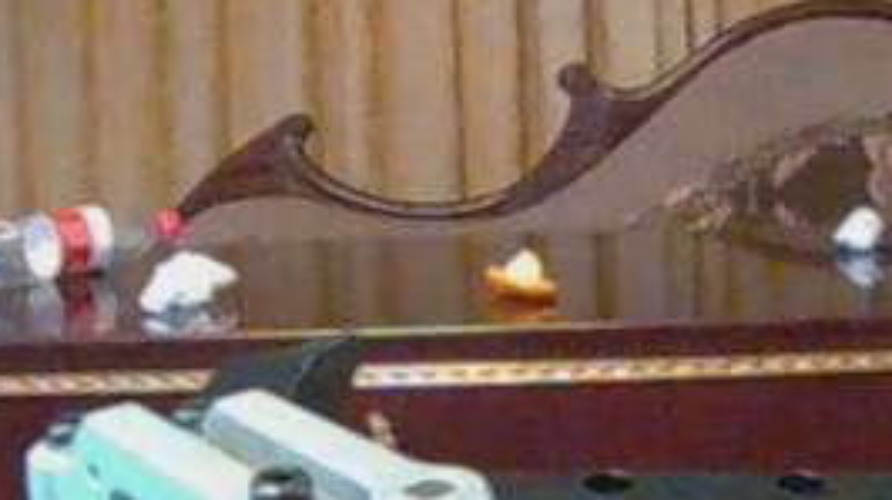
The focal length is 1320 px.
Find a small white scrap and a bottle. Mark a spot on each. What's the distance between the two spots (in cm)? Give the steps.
Small white scrap: pixel (189, 280), depth ≈ 107.1 cm
Bottle: pixel (82, 239), depth ≈ 123.0 cm
Difference in the image plane ≈ 15.3 cm
Depth difference = 123.0 - 107.1 = 15.9 cm
Total distance = √(difference in the image plane² + depth difference²) = √(15.3² + 15.9²) = 22.1 cm
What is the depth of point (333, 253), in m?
1.30
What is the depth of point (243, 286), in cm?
115.4
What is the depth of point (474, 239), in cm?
134.5
